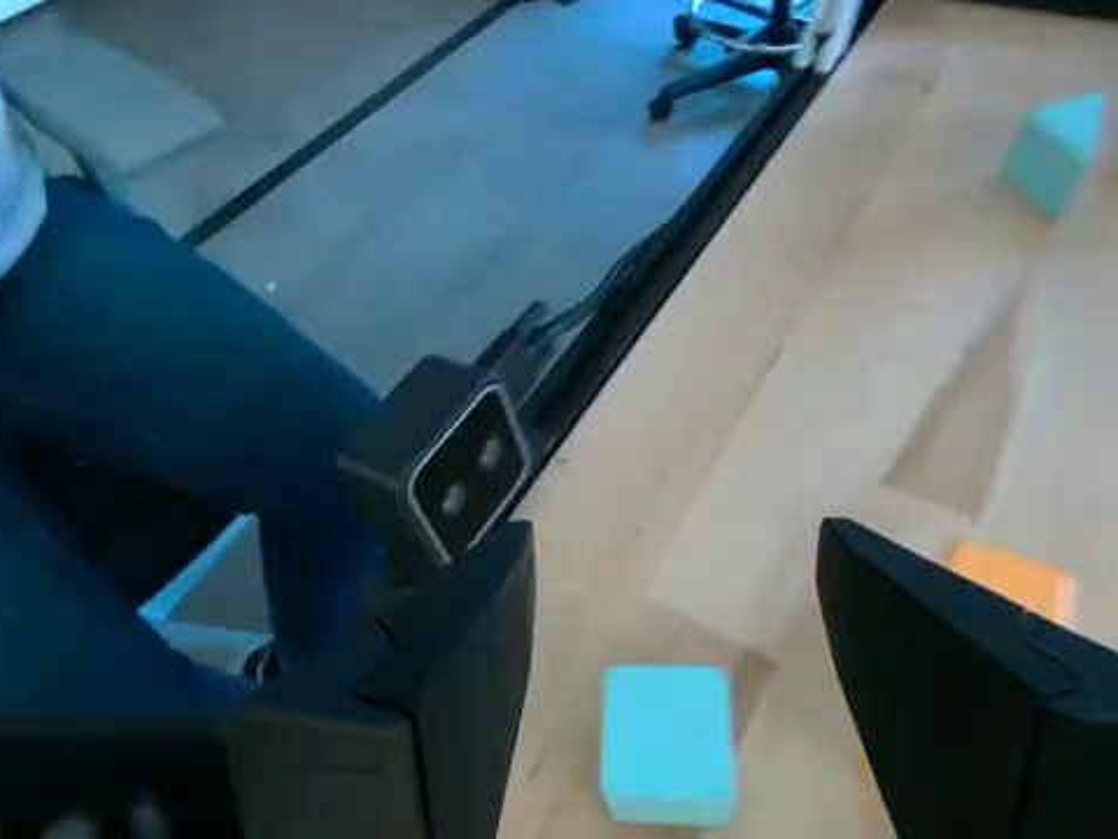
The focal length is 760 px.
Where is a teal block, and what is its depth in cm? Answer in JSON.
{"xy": [669, 784], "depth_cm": 16.5}
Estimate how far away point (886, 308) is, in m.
0.291
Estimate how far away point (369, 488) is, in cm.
19.6
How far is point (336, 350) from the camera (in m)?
1.453
